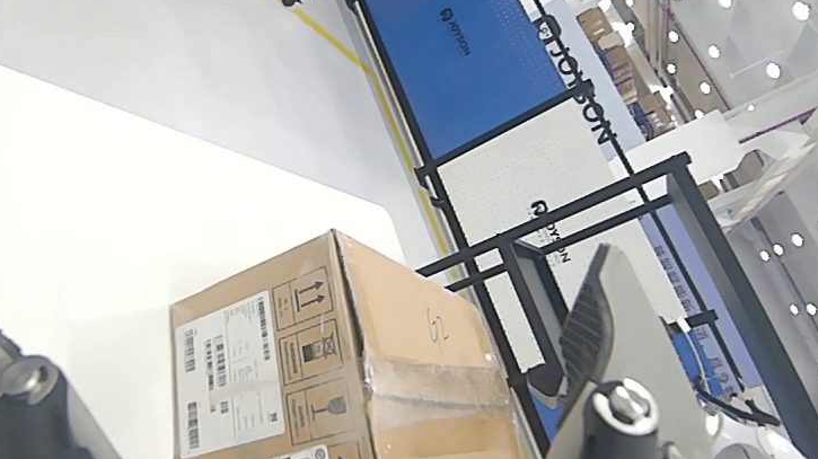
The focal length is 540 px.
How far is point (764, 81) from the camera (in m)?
4.78
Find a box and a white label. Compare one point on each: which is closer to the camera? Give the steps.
Box: pixel (346, 432), depth ≈ 32.3 cm
White label: pixel (226, 354), depth ≈ 39.4 cm
Comparison: 32.3 < 39.4
Closer to the camera: box
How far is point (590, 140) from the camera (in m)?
3.04
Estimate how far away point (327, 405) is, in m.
0.34
